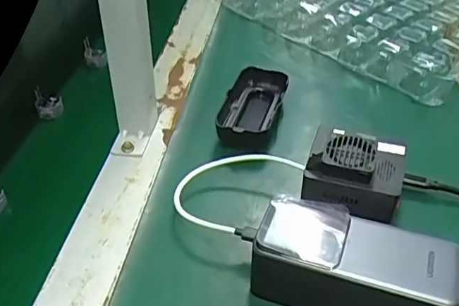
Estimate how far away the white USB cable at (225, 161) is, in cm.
40.9
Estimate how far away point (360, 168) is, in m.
0.40
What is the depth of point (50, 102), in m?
0.51
